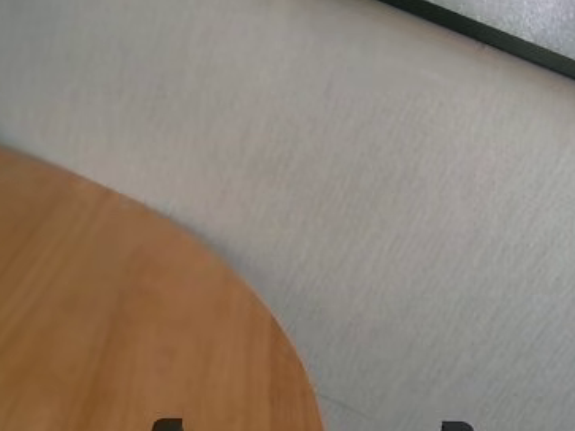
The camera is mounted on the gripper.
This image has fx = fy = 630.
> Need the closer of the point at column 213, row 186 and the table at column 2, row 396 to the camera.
table at column 2, row 396
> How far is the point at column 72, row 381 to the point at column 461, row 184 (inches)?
13.3
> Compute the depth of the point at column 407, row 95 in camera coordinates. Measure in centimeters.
50.9
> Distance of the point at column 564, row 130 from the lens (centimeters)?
49.0
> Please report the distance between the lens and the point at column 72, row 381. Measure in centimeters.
35.1
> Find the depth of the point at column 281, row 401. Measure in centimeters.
39.9
